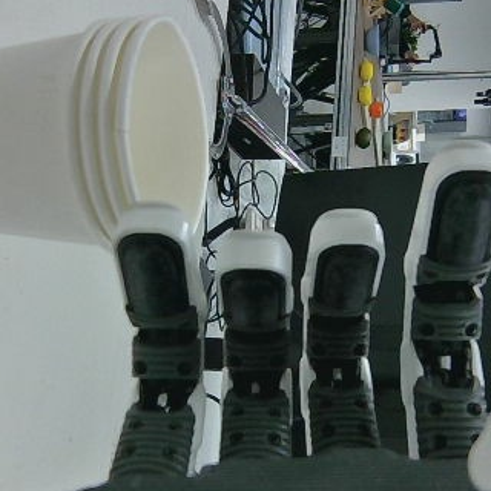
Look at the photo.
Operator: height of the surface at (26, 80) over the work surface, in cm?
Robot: 8.9 cm.
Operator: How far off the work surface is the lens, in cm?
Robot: 21.1 cm.
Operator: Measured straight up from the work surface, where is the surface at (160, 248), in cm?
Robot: 15.4 cm.
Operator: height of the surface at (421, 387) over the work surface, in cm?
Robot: 21.1 cm.
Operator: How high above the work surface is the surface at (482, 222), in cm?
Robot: 22.4 cm.
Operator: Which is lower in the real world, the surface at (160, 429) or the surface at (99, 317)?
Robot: The surface at (99, 317).
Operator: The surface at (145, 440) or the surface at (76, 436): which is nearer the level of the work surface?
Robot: The surface at (76, 436).
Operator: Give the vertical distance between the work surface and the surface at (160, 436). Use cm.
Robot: 15.2 cm.
